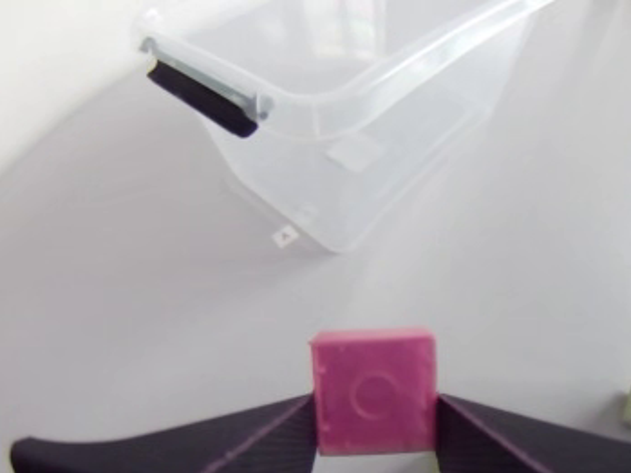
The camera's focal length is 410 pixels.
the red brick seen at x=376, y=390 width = 0.031 metres
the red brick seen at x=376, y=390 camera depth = 0.101 metres
